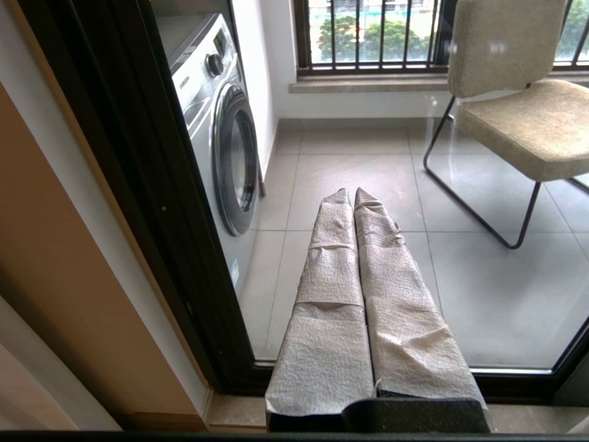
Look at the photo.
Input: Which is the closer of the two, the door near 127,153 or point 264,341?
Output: the door near 127,153
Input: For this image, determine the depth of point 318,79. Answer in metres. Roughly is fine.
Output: 2.09 metres
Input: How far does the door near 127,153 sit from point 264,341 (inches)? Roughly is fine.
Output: 33 inches
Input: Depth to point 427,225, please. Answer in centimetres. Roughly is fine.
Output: 164 centimetres
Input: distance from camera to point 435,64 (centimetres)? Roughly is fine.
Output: 203 centimetres
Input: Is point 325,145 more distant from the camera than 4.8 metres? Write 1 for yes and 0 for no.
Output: 0
